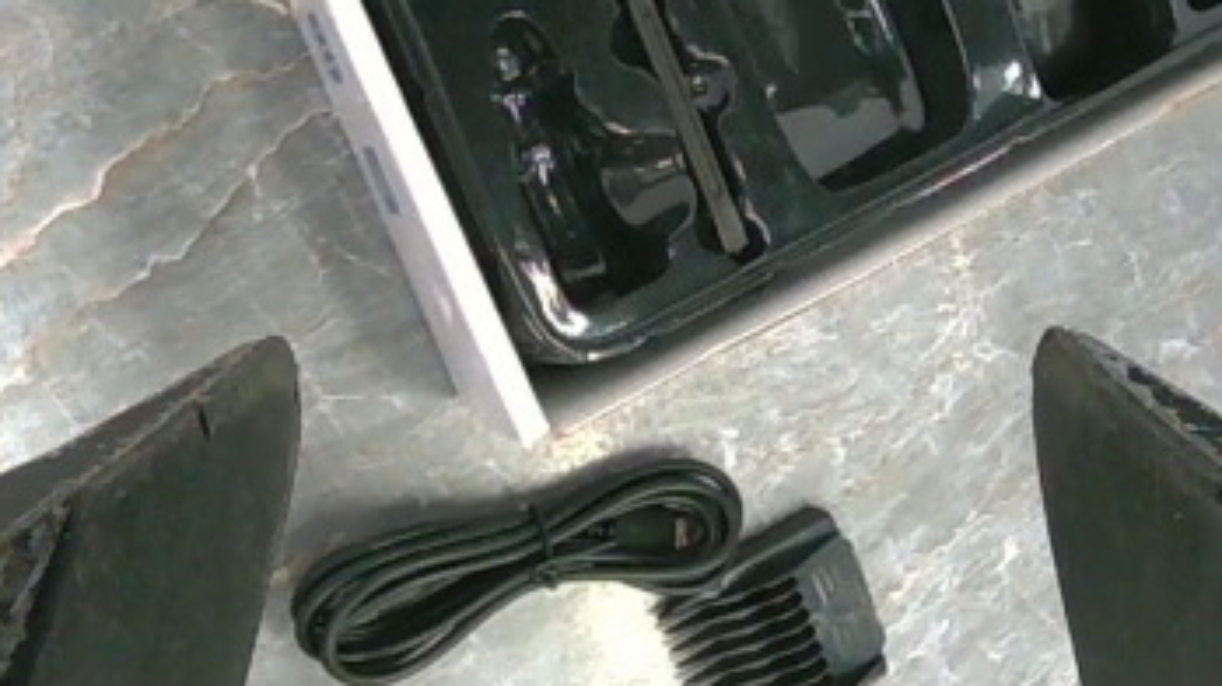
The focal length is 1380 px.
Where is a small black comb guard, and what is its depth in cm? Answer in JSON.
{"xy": [779, 642], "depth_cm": 35.1}
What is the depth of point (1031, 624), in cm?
39.3
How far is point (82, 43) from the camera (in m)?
0.30
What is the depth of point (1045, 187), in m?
0.39
